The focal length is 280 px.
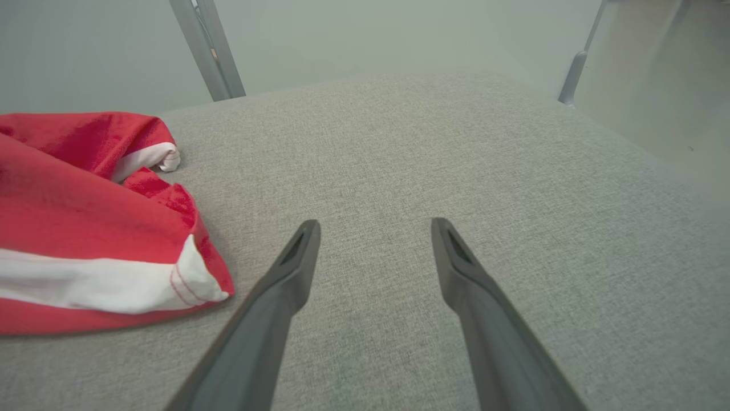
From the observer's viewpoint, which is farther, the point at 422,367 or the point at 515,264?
the point at 515,264

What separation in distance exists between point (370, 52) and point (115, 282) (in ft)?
2.209

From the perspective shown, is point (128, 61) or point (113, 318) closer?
point (113, 318)

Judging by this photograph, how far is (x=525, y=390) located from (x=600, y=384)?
0.111m

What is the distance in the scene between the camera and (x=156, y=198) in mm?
180

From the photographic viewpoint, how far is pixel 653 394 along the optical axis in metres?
0.118

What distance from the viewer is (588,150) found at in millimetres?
238

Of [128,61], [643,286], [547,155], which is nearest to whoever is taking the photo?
[643,286]

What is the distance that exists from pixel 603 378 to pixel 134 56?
2.644 ft

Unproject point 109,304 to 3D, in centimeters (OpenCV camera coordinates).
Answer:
(-12.7, 5.0, 13.5)

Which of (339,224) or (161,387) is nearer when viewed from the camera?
(161,387)

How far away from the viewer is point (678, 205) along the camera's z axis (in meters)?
0.188

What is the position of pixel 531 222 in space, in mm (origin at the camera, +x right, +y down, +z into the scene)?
(110, 12, 184)

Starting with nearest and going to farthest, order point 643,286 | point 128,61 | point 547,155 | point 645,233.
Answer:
point 643,286
point 645,233
point 547,155
point 128,61

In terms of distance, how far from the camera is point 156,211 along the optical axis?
0.530 feet

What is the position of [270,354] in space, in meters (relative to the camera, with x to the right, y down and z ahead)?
(-0.022, 0.036, 0.067)

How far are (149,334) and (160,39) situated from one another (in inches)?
24.91

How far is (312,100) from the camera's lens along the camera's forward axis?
338 mm

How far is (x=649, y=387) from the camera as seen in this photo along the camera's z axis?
0.393 feet

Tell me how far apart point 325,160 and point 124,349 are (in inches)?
6.90

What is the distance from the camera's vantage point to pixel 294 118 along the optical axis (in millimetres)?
300

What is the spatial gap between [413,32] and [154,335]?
73.3cm

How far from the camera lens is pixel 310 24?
0.597 meters
